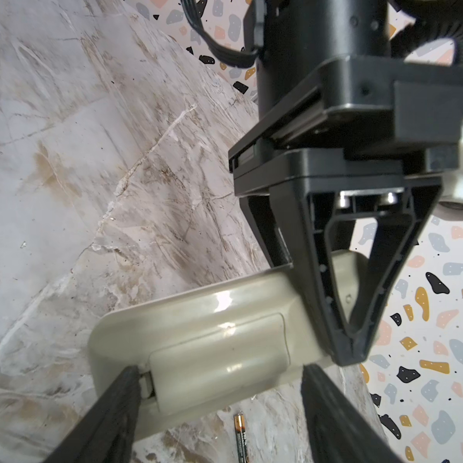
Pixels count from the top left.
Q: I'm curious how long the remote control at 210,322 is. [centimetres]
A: 8.7
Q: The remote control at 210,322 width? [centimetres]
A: 4.7
